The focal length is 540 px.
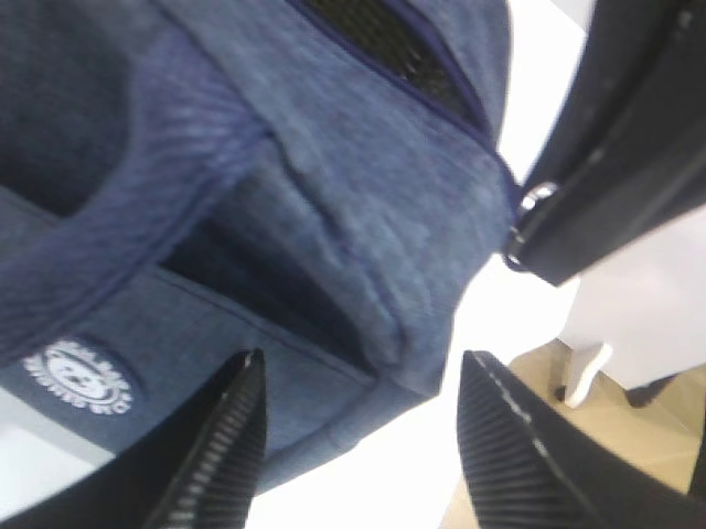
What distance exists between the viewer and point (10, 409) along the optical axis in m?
0.186

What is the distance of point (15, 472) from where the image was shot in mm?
180
